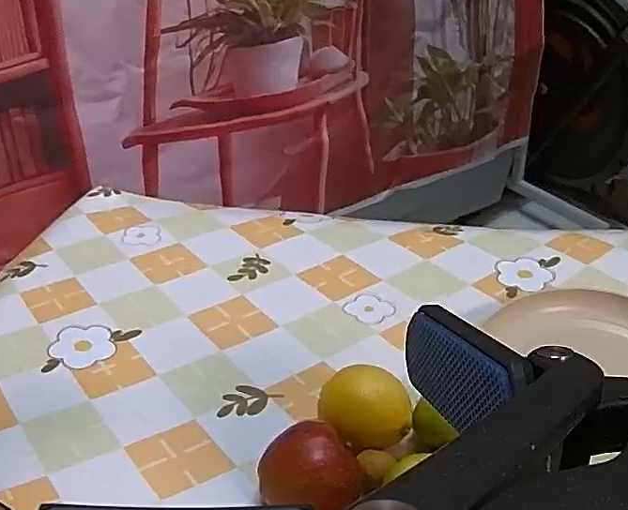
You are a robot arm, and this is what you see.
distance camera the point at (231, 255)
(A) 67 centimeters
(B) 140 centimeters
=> (A) 67 centimeters
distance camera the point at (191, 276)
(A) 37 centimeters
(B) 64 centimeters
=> (B) 64 centimeters
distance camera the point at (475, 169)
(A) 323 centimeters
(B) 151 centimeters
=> (B) 151 centimeters
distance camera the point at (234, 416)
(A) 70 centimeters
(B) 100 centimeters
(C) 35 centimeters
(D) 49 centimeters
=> (D) 49 centimeters
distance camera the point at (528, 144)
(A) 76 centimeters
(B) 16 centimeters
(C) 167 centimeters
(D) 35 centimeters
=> (C) 167 centimeters
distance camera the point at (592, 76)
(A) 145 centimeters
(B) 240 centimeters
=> (A) 145 centimeters
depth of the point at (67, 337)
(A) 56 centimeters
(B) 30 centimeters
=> (A) 56 centimeters
